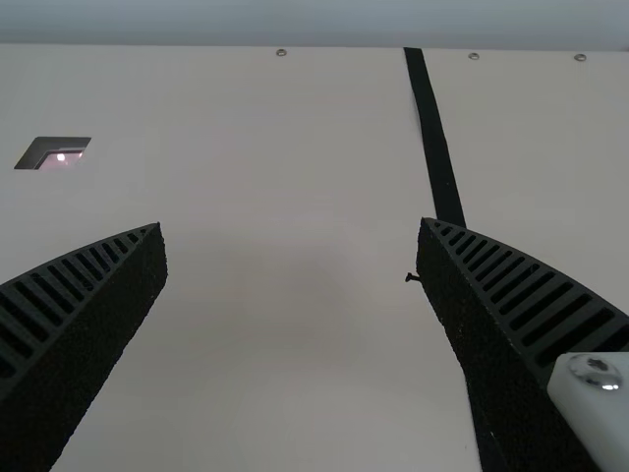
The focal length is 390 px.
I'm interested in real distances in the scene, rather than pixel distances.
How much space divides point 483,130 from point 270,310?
0.304 meters

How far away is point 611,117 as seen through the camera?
1.425 feet

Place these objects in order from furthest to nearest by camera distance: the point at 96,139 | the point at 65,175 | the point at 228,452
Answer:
the point at 96,139, the point at 65,175, the point at 228,452

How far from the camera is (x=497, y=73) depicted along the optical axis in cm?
48.7

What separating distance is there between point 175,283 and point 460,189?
0.883 ft

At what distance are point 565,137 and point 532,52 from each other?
178 millimetres

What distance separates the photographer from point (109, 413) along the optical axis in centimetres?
24.9

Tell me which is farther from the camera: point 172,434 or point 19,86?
point 19,86

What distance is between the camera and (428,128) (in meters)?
0.420

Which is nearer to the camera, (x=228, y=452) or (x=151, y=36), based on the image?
(x=228, y=452)

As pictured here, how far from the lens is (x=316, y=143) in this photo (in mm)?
407

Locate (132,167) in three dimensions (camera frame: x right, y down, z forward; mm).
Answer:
(-185, -69, 387)

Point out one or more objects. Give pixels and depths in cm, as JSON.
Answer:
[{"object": "black strip", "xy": [434, 138], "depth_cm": 41.0}]

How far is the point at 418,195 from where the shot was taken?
14.26 inches

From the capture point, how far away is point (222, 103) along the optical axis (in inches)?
17.75

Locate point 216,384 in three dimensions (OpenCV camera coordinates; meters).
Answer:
(-0.067, 0.101, 0.260)

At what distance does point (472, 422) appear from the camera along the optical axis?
0.810 ft

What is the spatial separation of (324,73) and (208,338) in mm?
361
